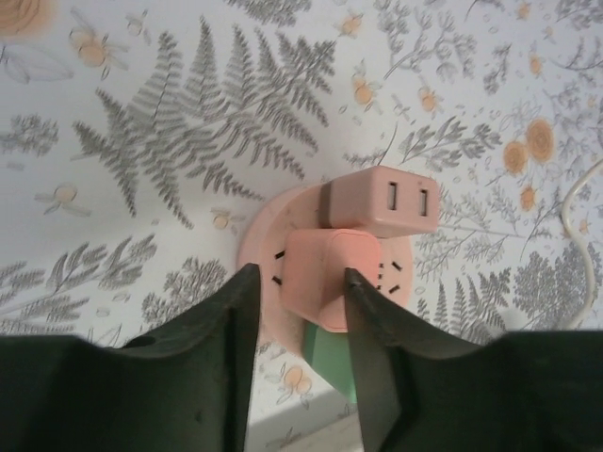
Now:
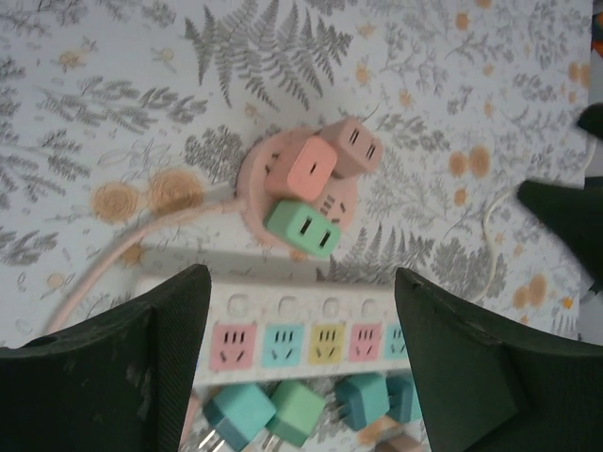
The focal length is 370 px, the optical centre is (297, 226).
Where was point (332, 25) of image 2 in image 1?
[300, 39]
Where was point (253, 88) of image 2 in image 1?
[216, 183]
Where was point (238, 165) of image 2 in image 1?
hidden
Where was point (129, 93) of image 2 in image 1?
[28, 280]
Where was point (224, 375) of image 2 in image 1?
out of view
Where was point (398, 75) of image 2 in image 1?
[411, 72]
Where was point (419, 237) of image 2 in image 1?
[492, 274]
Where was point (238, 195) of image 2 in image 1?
hidden
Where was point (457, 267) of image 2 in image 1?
[544, 287]
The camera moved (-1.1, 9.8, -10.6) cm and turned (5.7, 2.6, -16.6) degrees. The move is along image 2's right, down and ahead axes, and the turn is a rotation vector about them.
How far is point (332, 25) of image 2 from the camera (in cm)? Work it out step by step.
In image 1: (300, 39)
Lens distortion: small
Without the rotation = (300, 39) rotated by (-5.7, -2.6, 16.6) degrees = (329, 89)
Parallax in y = 89 - 25 = 64 px
Pixels from centre = 89 - 226 = -137 px
Depth = (focal length * move down - pixels from centre * move ahead) / parallax = (370 * 9.8 - (-137) * (-10.6)) / 64 = (3626 - 1452.2) / 64 = 2173.8 / 64 = 34.0 cm
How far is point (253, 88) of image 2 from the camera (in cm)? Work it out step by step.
In image 1: (216, 183)
Lens distortion: small
Without the rotation = (216, 183) rotated by (-5.7, -2.6, 16.6) degrees = (210, 196)
Parallax in y = 196 - 88 = 108 px
Pixels from centre = 196 - 226 = -30 px
Depth = (focal length * move down - pixels from centre * move ahead) / parallax = (370 * 9.8 - (-30) * (-10.6)) / 108 = (3626 - 318) / 108 = 3308 / 108 = 30.6 cm
